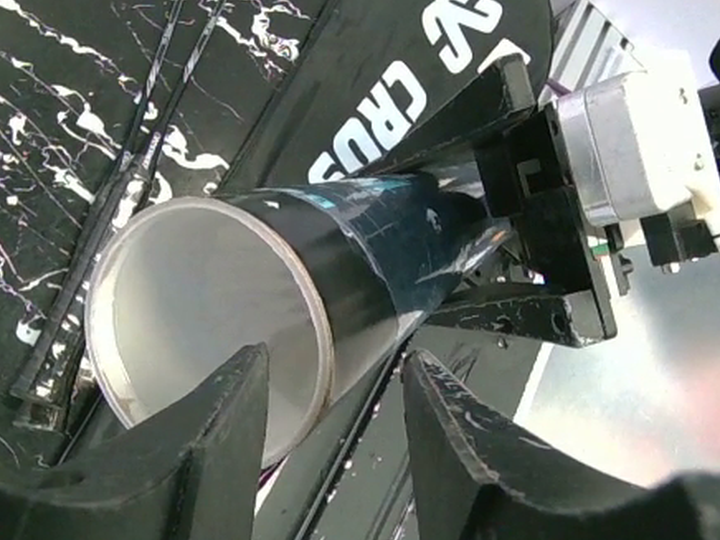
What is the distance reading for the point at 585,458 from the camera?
58.9cm

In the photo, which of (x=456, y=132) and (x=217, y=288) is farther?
(x=456, y=132)

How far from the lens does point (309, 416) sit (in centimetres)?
14.6

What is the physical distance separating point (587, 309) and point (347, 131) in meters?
0.357

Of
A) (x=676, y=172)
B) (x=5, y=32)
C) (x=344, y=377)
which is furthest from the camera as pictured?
(x=5, y=32)

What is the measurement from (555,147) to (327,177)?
31.2 centimetres

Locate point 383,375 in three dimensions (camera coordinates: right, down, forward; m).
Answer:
(0.019, 0.085, 0.520)

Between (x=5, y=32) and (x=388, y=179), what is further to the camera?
(x=5, y=32)

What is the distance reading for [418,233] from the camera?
21.8cm

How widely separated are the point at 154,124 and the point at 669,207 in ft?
1.291

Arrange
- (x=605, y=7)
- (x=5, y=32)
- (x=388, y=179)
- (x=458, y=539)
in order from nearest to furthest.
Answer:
(x=458, y=539) < (x=388, y=179) < (x=5, y=32) < (x=605, y=7)

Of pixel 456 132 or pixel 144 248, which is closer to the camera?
pixel 144 248

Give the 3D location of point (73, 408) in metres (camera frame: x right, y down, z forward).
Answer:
(-0.181, 0.088, 0.399)

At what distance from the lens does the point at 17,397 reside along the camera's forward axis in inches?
15.36

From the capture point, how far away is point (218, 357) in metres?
0.160

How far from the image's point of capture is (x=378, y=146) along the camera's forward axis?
0.570 meters

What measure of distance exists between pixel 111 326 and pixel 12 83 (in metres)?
0.362

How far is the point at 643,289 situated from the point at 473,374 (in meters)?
0.248

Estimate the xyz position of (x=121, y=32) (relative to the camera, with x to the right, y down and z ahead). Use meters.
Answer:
(-0.183, -0.182, 0.488)

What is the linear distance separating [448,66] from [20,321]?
444mm

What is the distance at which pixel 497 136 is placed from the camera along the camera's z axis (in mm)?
258

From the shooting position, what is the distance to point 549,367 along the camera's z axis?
1.959 ft

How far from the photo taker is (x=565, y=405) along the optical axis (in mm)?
594
